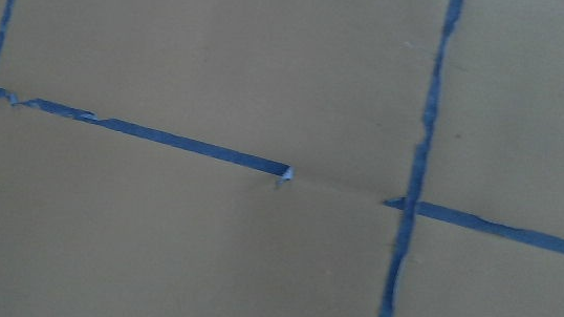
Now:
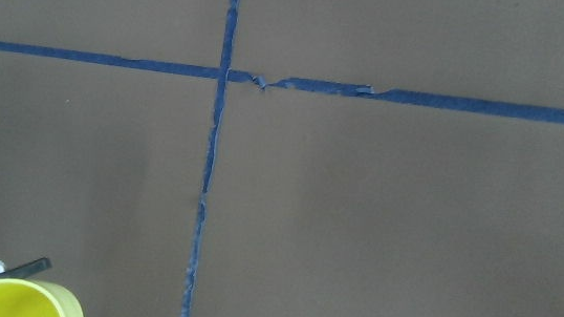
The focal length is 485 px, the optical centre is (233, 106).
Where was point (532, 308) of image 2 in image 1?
[182, 309]
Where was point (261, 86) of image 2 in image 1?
[11, 103]
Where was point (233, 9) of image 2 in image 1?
[1, 32]
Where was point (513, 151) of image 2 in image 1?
[187, 179]
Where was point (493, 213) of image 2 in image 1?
[166, 229]
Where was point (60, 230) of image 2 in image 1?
out of view
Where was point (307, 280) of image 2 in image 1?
[24, 278]
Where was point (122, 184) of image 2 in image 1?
out of view
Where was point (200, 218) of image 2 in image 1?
out of view
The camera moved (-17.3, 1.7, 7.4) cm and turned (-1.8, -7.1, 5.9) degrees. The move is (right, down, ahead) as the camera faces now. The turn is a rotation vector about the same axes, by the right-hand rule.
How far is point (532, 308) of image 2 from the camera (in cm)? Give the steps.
In image 1: (182, 309)
Lens distortion: small
With the camera's turn undone = (182, 309) rotated by (1.8, 7.1, -5.9) degrees = (262, 292)
Shift in x = 262 - 532 = -270 px
Pixels from centre = 262 - 233 = 29 px
Depth = (focal length * move right - pixels from centre * move ahead) / shift = (485 * (-17.3) - 29 * 7.4) / (-270) = (-8390.5 - 214.6) / (-270) = -8605.1 / (-270) = 31.9 cm
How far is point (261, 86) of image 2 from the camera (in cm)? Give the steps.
In image 1: (11, 103)
Lens distortion: small
With the camera's turn undone = (11, 103) rotated by (1.8, 7.1, -5.9) degrees = (80, 107)
Shift in x = 80 - 261 = -181 px
Pixels from centre = 80 - 233 = -153 px
Depth = (focal length * move right - pixels from centre * move ahead) / shift = (485 * (-17.3) - (-153) * 7.4) / (-181) = (-8390.5 - (-1132.2)) / (-181) = -7258.3 / (-181) = 40.1 cm
